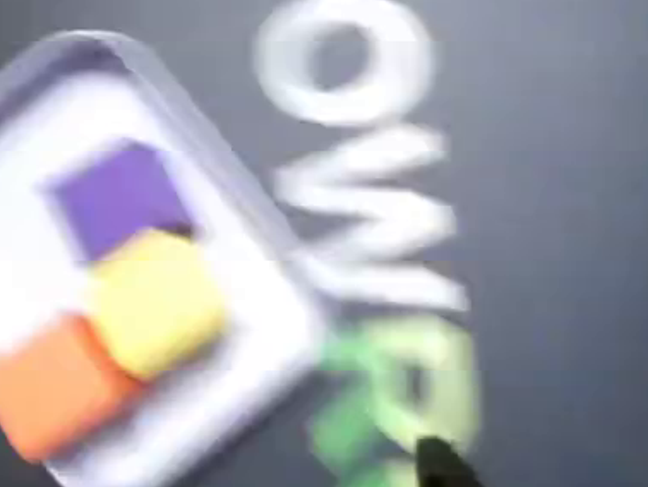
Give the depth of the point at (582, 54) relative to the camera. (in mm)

The depth is 181 mm.

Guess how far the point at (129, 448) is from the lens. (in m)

The depth is 0.181 m.

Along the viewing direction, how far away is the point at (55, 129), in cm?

It's 19.6 cm away.

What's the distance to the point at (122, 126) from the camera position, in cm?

Roughly 19.5 cm from the viewpoint.

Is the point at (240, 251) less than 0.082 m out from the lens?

no

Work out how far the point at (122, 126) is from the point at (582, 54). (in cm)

About 14.8 cm, straight-line.

